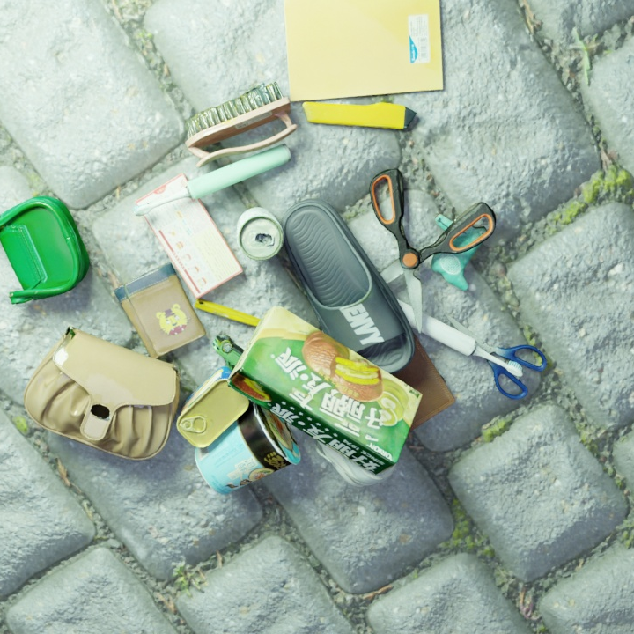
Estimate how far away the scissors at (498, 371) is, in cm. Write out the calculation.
Edge pixels: (450, 324), (547, 358)
Physical span across the view ≈ 14.7 cm
Span in pixels = √((547 - 450)² + (358 - 324)²) = 103 px
Focal length ≈ 810 px
Distance = focal length × physical span / span in pixels = 810 × 14.7 / 103 = 115.6 cm
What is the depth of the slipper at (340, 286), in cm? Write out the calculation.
Edge pixels: (291, 207), (397, 371)
Physical span across the view ≈ 26.1 cm
Span in pixels = √((397 - 291)² + (371 - 207)²) = 195 px
Distance = focal length × physical span / span in pixels = 810 × 26.1 / 195 = 108.4 cm
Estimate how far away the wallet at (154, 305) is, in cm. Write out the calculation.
Edge pixels: (143, 275), (180, 347)
Physical span across the view ≈ 11.3 cm
Span in pixels = √((180 - 143)² + (347 - 275)²) = 81 px
Distance = focal length × physical span / span in pixels = 810 × 11.3 / 81 = 113.0 cm
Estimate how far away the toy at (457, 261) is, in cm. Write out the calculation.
Edge pixels: (476, 227), (460, 290)
Physical span across the view ≈ 9.1 cm
Span in pixels = √((476 - 460)² + (290 - 227)²) = 65 px
Distance = focal length × physical span / span in pixels = 810 × 9.1 / 65 = 113.4 cm
